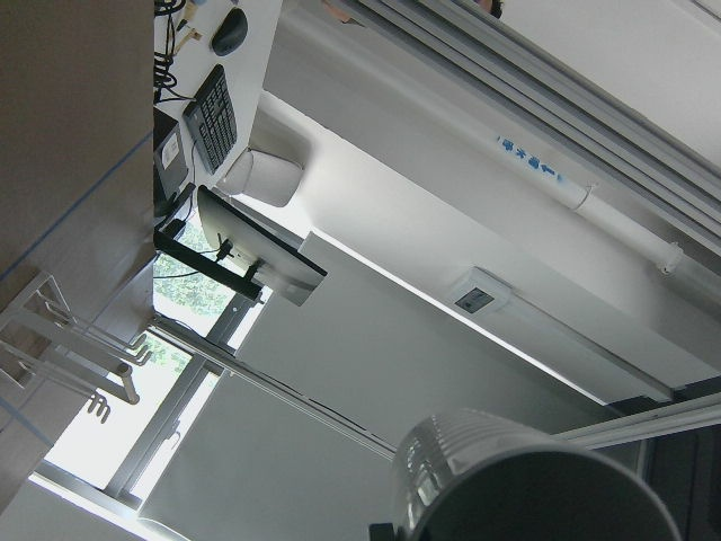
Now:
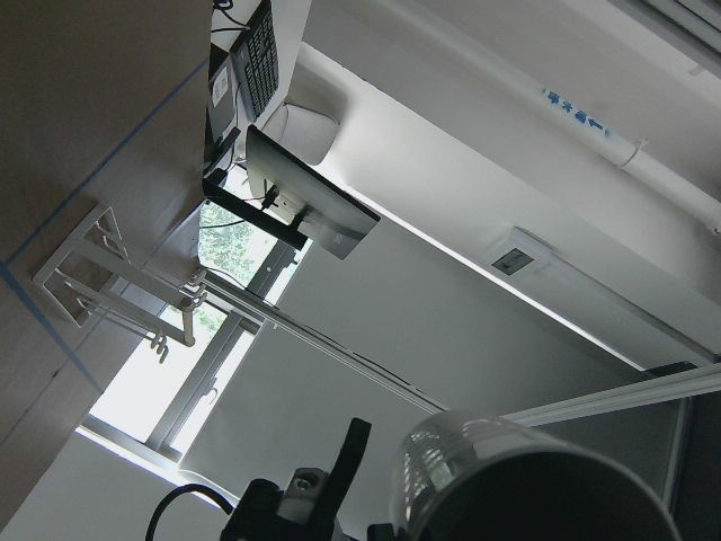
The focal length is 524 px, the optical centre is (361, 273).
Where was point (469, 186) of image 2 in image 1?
[430, 228]
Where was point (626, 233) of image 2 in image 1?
[581, 274]
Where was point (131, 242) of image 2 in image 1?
[78, 302]
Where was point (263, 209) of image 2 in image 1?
[217, 260]
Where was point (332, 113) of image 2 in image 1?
[296, 158]
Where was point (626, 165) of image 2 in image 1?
[579, 208]
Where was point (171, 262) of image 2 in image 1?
[124, 314]
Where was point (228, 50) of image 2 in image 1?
[178, 116]
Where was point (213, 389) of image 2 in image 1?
[176, 432]
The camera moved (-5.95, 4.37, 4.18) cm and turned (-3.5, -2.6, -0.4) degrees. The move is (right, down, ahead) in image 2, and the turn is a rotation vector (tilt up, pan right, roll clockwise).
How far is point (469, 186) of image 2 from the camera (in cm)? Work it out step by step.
Match in image 1: (430, 228)
Lens distortion: small
Without the rotation = (430, 228) rotated by (3.5, 2.6, 0.4) degrees = (455, 196)
Parallax in x = 455 − 469 = -14 px
Pixels from centre = 455 − 361 = 94 px
Depth = (focal length × move right − pixels from centre × move ahead) ÷ parallax = (524 × (-5.95) − 94 × 4.18) ÷ (-14) = (-3117.8 − 392.92) ÷ (-14) = -3510.72 ÷ (-14) = 250.8 cm
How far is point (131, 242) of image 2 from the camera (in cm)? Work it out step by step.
Match in image 1: (78, 302)
Lens distortion: small
Without the rotation = (78, 302) rotated by (3.5, 2.6, 0.4) degrees = (108, 268)
Parallax in y = 268 − 242 = 26 px
Pixels from centre = 268 − 273 = -5 px
Depth = (focal length × move down − pixels from centre × move ahead) ÷ parallax = (524 × 4.37 − (-5) × 4.18) ÷ 26 = (2289.88 − (-20.9)) ÷ 26 = 2310.78 ÷ 26 = 88.9 cm
